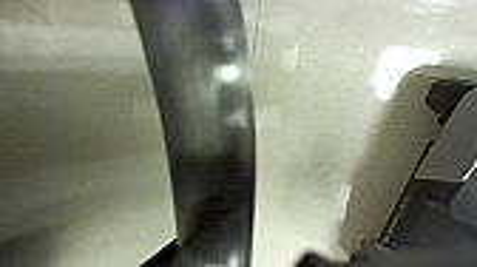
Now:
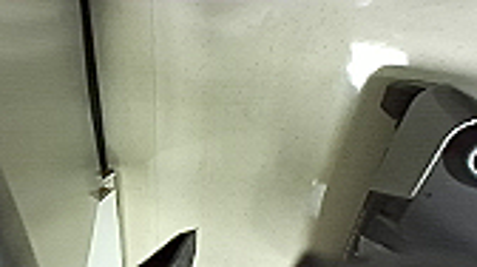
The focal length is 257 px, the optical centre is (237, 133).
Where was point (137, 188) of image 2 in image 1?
hidden
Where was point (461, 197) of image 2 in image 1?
out of view
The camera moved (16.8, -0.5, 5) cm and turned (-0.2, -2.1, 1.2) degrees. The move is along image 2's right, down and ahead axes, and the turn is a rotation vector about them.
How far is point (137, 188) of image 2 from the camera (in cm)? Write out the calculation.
Same point in image 1: hidden, so can't triangulate
Depth by eye: about 89.7 cm
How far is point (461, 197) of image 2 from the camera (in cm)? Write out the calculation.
Same point in image 1: out of view, so can't triangulate
Depth by eye: about 37.3 cm
